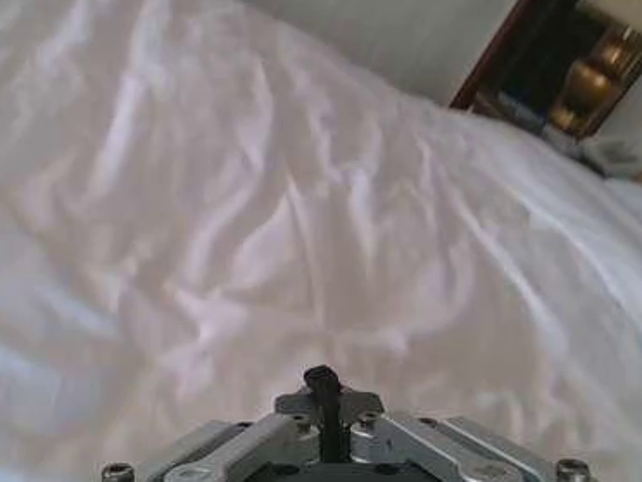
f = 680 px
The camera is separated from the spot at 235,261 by 616 mm.
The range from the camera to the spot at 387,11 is 3568 mm.
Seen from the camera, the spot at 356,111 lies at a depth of 1277 mm.
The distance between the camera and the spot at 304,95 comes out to 1178 mm.
